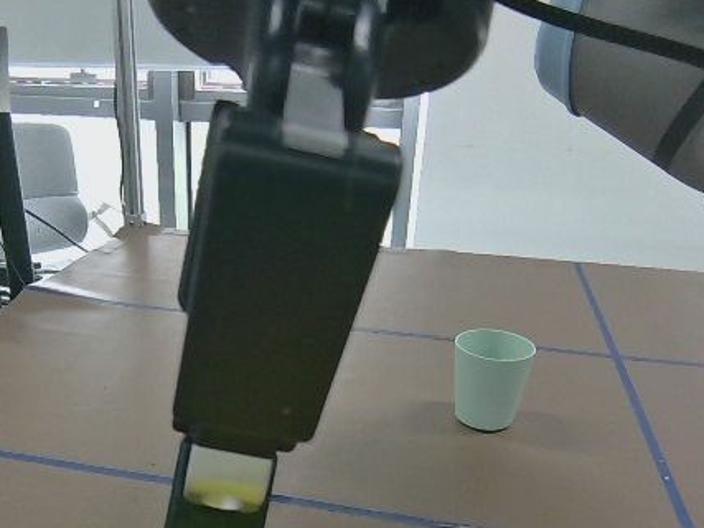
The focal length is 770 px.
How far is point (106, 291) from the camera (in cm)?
112.7
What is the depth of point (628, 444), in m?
0.751
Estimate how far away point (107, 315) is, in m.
1.040
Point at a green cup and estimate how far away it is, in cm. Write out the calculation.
Pixel: (492, 358)
Endpoints: (495, 330), (495, 431)
Apparent size = 431 − 330 = 101 px
Actual size ≈ 10.5 cm
Distance = focal length × actual size ÷ apparent size = 770 × 10.5 ÷ 101 = 80.0 cm
